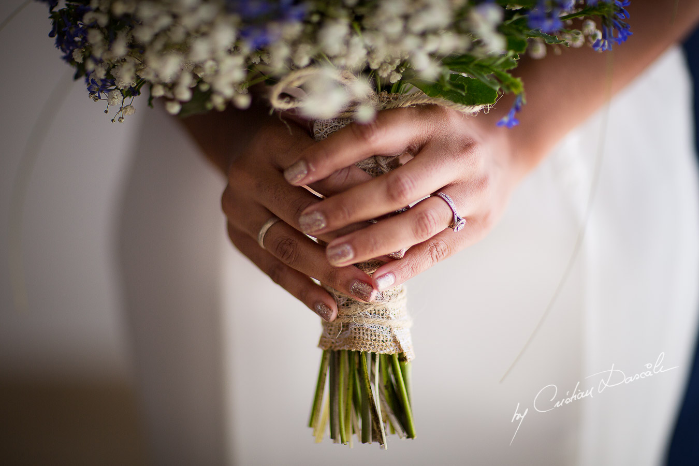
Determine whether the bouquet stem bundle is wider than 8 cm.
Answer:
No.
The green flower stem at (x=341, y=392) — how wide is it in reality, in cm?
Answer:
0.4
How far into the scene is the bouquet stem bundle, counting from the camera, in cm?
Answer:
24.9
